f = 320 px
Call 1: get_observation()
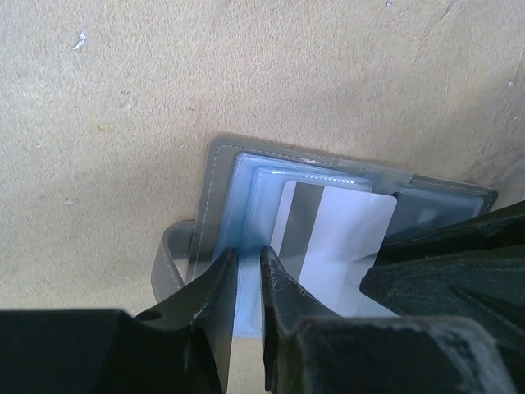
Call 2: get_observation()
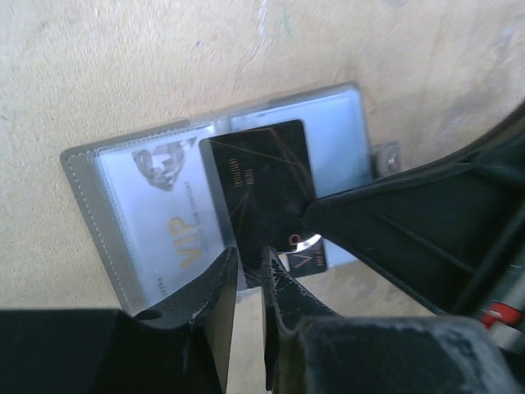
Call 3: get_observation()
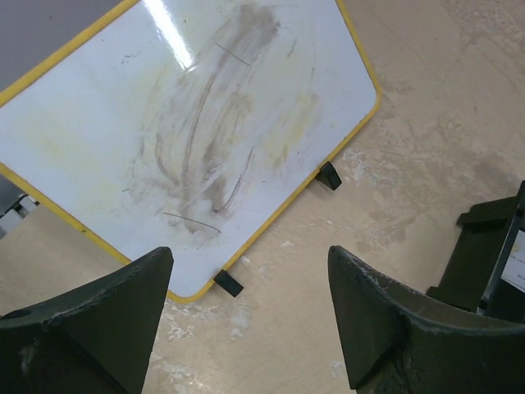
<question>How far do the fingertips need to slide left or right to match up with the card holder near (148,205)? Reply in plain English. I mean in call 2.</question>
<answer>1.9 in to the left, approximately.</answer>
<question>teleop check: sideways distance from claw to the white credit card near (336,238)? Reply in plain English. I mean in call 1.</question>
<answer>1.7 in to the right or so.</answer>
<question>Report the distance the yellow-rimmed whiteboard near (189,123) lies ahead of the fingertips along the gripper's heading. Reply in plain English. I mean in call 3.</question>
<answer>Estimated 5.3 in.</answer>
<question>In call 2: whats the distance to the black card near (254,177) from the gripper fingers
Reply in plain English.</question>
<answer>Distance is 1.6 in.</answer>
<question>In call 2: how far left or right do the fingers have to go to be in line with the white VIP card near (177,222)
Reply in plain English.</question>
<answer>Probably 1.4 in to the left.</answer>
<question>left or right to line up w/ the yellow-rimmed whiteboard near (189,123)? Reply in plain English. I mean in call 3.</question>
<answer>Left.</answer>
